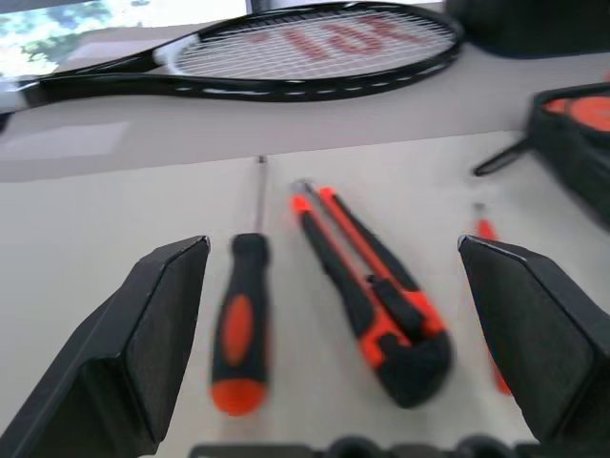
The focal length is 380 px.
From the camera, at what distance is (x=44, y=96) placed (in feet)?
1.24

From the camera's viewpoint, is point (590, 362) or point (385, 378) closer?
point (590, 362)

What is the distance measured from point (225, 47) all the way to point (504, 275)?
48.3cm

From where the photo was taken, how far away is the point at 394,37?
0.47m

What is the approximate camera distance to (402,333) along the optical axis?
0.536ft

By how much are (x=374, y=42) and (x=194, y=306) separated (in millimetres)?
464

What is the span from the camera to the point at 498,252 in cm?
8.5

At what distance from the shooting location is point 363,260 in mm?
195

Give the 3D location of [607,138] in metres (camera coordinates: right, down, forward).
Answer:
(0.189, -0.058, 0.230)

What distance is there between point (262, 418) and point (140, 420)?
9.4cm

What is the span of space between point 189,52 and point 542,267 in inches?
19.16

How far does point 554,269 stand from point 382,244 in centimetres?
12.9

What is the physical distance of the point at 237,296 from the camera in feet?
0.58

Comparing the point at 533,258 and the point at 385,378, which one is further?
the point at 385,378

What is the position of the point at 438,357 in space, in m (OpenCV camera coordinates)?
(0.056, 0.052, 0.155)

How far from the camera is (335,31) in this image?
495 mm

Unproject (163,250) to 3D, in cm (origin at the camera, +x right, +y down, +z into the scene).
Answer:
(-3.2, 0.4, 8.5)

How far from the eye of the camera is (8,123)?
37.7cm

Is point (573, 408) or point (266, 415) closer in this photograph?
point (573, 408)

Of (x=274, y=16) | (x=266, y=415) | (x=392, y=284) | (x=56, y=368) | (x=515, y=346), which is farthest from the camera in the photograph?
(x=274, y=16)

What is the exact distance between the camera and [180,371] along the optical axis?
80 millimetres

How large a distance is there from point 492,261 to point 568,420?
0.04 m

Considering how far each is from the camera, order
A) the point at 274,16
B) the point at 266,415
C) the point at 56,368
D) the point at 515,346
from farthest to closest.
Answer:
the point at 274,16 → the point at 266,415 → the point at 515,346 → the point at 56,368
